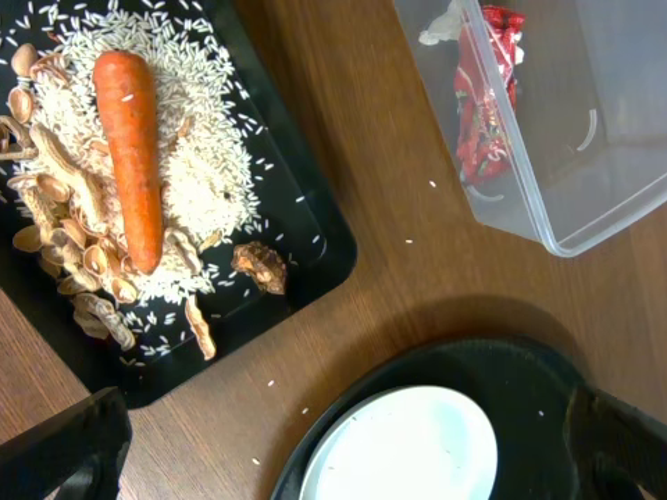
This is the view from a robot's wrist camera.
Measure the brown chunk located at (259, 263) for me, longest side.
roughly 4 centimetres
Please tell me whether the red snack wrapper or the carrot is farther from the camera.
the red snack wrapper
How far is the brown chunk located at (259, 263) from where the picture was taken?
roughly 31 centimetres
